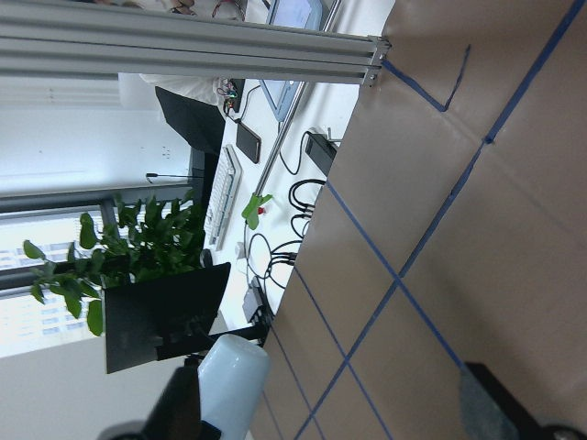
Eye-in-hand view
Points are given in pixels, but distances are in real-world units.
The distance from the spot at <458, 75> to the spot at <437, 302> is 29.1 centimetres.
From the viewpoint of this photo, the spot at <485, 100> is 47.7 centimetres away.
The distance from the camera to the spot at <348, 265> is 75.2 centimetres.
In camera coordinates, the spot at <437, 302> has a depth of 57.6 centimetres.
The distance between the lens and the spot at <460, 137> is 51.1 centimetres.
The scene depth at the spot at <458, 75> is 50.4 centimetres.
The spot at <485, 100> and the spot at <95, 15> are 41.9 centimetres apart.
